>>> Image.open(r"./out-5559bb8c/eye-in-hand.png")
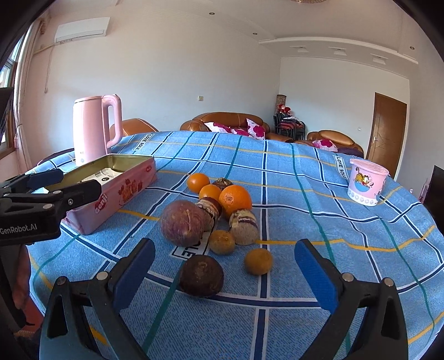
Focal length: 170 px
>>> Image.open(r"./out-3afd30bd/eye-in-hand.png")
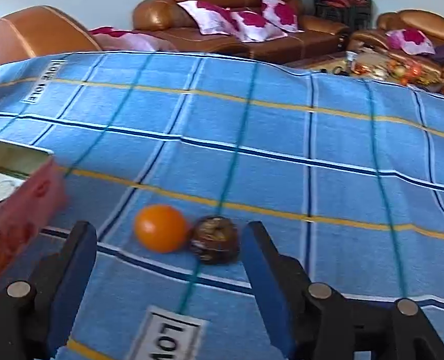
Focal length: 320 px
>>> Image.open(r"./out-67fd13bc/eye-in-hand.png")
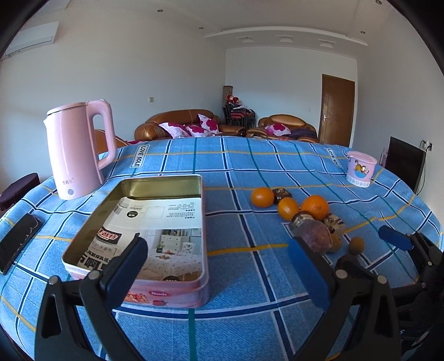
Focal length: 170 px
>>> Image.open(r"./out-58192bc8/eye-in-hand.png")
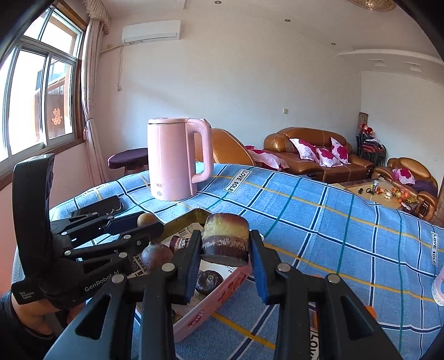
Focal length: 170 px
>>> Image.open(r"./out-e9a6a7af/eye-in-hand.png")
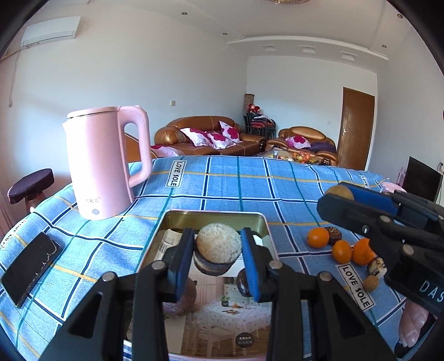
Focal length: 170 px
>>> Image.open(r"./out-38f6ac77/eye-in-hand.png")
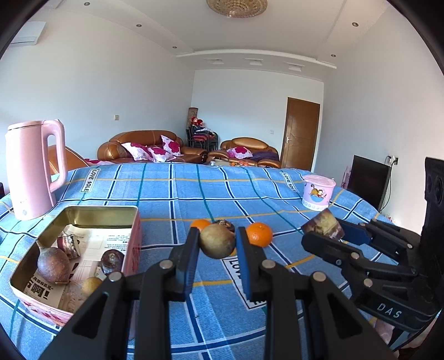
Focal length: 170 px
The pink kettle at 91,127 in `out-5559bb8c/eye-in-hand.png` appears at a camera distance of fifteen inches.
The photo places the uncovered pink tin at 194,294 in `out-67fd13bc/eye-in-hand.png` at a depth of five inches.
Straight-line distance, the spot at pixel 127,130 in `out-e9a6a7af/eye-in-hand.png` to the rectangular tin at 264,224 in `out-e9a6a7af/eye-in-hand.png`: ninety-two inches.
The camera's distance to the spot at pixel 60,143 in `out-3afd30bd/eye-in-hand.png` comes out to thirteen inches.
